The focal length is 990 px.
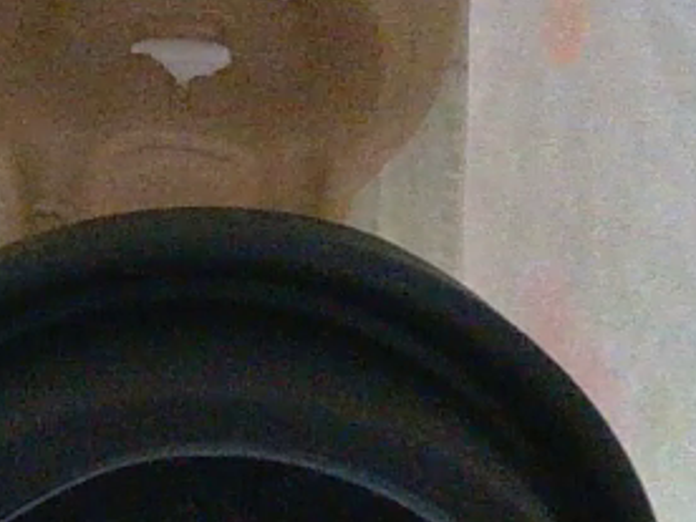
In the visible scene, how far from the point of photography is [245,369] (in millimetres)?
72

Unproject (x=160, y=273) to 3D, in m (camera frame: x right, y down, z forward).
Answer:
(-0.016, 0.001, 0.082)

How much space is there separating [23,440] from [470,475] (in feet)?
0.105

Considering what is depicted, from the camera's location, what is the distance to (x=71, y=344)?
7.8 centimetres

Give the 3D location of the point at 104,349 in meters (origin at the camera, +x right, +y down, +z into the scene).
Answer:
(-0.019, 0.007, 0.076)

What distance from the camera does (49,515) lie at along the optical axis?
69 millimetres

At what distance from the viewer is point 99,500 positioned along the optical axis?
0.070m

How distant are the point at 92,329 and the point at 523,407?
0.127ft

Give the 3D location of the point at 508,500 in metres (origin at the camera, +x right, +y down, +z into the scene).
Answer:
(0.012, 0.018, 0.074)

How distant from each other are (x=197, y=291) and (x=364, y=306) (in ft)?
0.047

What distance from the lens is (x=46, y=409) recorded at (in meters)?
0.068

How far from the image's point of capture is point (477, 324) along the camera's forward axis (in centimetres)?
8.8

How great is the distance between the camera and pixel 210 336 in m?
0.078

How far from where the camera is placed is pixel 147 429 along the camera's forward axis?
0.219 feet

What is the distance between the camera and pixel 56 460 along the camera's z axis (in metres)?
0.066
